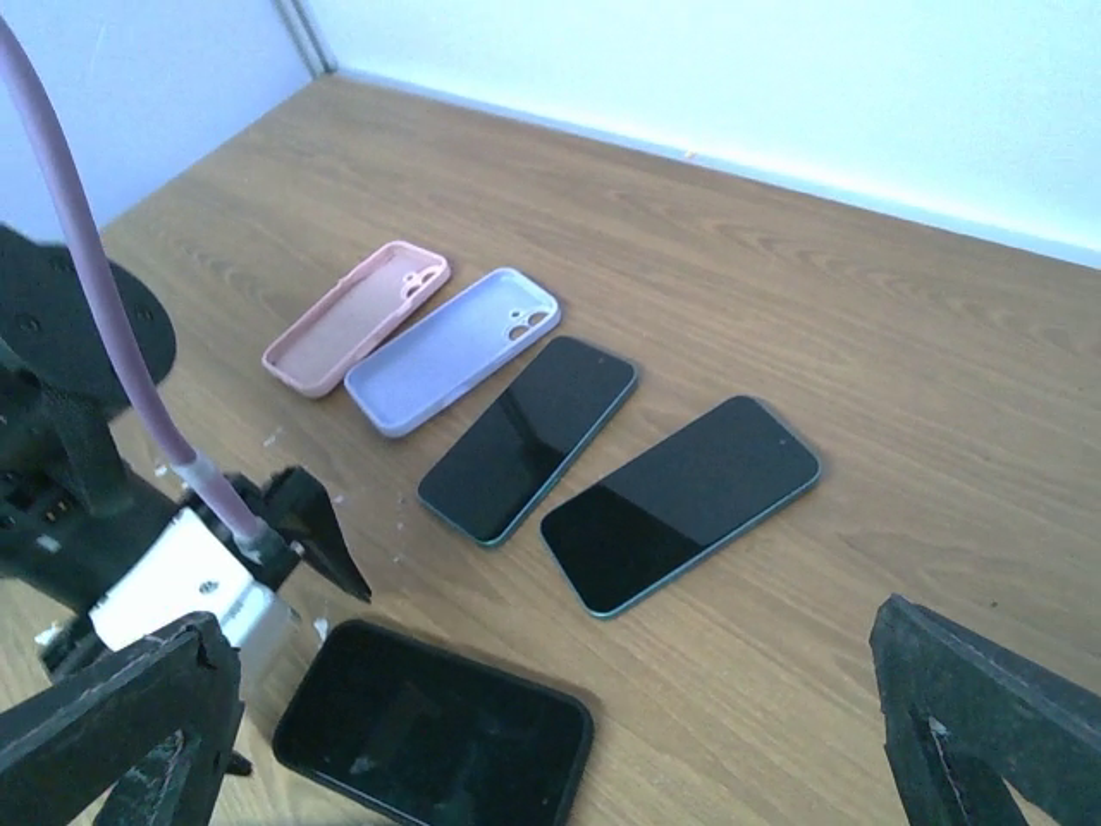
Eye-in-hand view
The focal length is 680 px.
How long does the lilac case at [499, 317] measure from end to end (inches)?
6.0

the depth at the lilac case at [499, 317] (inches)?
19.2

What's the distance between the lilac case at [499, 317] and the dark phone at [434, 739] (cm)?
28.3

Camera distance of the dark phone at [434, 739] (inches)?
12.4

